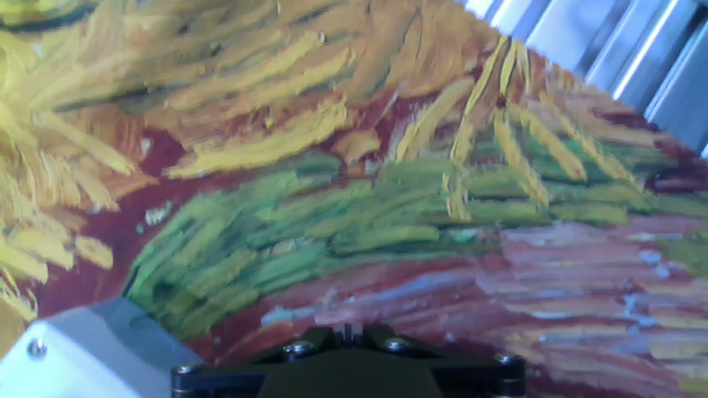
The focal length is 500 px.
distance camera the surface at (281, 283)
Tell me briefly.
The distance from the camera to the surface at (281, 283) is 276 mm.
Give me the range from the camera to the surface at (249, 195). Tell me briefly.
The distance from the camera to the surface at (249, 195) is 279 mm.
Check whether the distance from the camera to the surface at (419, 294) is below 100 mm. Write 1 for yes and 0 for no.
0
